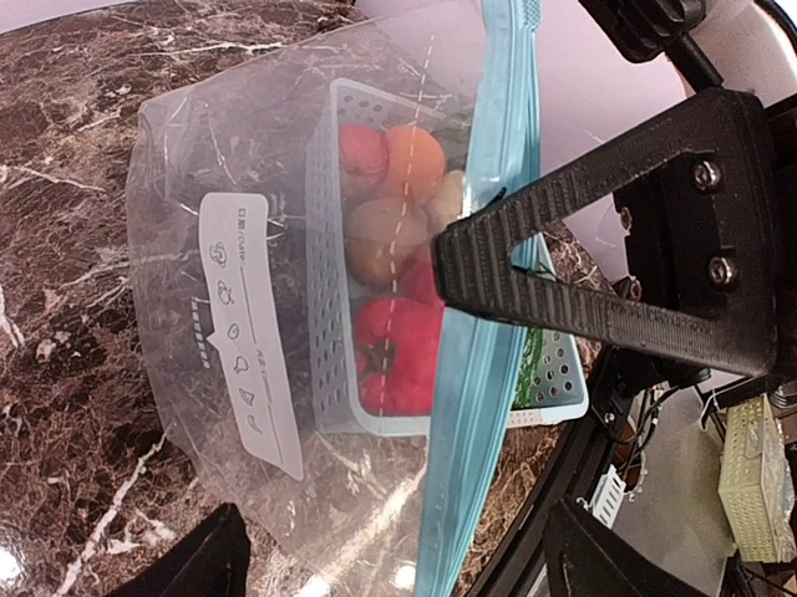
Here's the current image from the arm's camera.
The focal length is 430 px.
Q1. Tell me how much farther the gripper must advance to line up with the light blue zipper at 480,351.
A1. 1.8 centimetres.

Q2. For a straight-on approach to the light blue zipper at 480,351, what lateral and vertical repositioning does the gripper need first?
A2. 1.8 centimetres to the right; 3.9 centimetres up.

